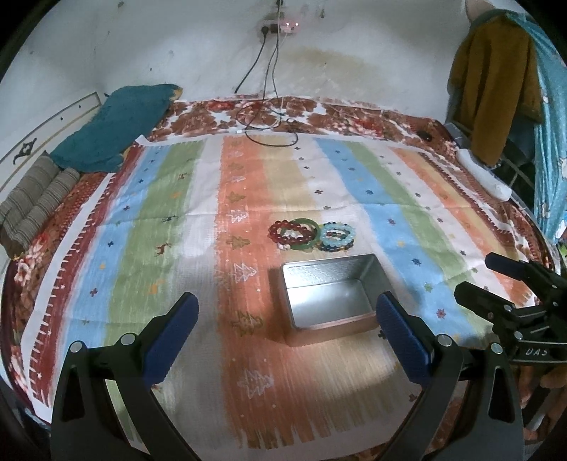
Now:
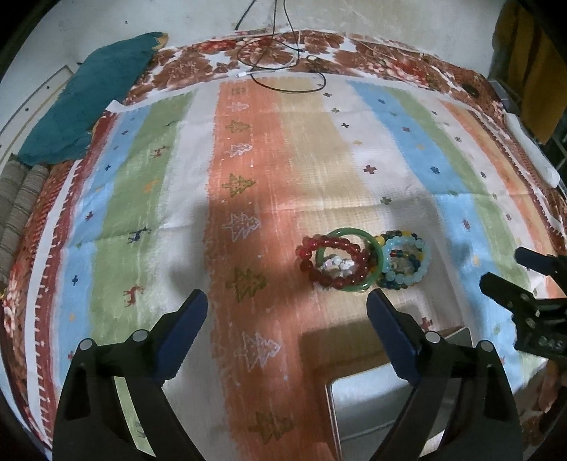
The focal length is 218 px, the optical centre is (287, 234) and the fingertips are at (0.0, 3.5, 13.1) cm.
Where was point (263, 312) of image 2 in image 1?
[247, 254]
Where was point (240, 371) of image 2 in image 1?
[230, 282]
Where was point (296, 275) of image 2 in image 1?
[268, 240]
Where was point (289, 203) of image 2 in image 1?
[265, 207]
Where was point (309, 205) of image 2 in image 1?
[278, 208]
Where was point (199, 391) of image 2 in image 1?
[202, 295]
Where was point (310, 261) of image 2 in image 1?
[276, 232]
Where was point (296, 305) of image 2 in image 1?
[266, 253]
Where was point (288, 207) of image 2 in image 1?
[265, 209]
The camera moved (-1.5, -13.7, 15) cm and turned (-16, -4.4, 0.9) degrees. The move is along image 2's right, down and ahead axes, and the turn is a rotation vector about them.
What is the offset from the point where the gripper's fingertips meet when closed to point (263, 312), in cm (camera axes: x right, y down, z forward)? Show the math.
In image 1: (247, 254)
Lens distortion: small
Without the rotation = (247, 254) rotated by (16, 4.4, -0.9) degrees = (264, 193)
Shift in y = 193 - 312 = -119 px
Pixels from centre = 193 - 234 = -41 px
Depth = (focal length * move down - pixels from centre * move ahead) / shift = (218 * (-13.7) - (-41) * 15) / (-119) = (-2986.6 - (-615)) / (-119) = -2371.6 / (-119) = 19.9 cm
Right of the camera: about -2.3 cm
Down from the camera: about 7.6 cm
Offset = (right, down, depth) - fingertips = (-2.3, 7.6, 19.9) - (0.0, 3.5, 13.1) = (-2.3, 4.1, 6.8) cm
Would closing now pinch that exact spot? no
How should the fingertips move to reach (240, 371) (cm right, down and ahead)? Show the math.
In image 1: (230, 282)
Lens distortion: too large to triangulate
Estimated depth: about 16.8 cm
Right of the camera: about -4.3 cm
Down from the camera: about 12.5 cm
Offset = (right, down, depth) - fingertips = (-4.3, 12.5, 16.8) - (0.0, 3.5, 13.1) = (-4.3, 9.0, 3.7) cm
Would closing now pinch that exact spot? no
